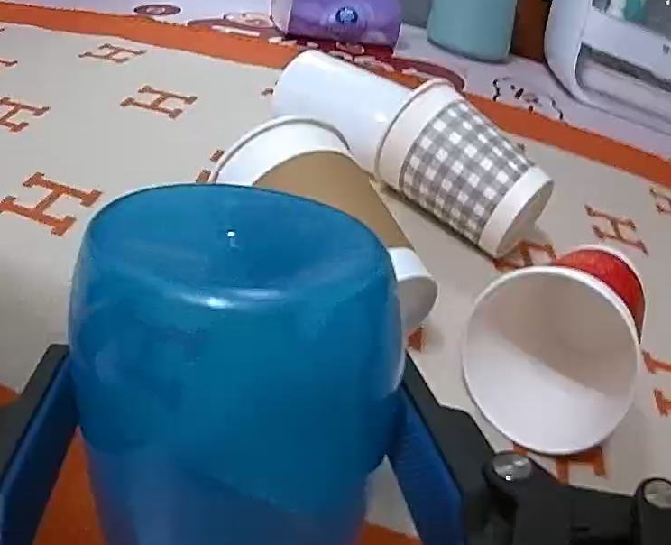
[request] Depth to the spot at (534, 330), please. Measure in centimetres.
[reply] 19.9 centimetres
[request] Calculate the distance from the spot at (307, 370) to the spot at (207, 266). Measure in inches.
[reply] 0.9 inches
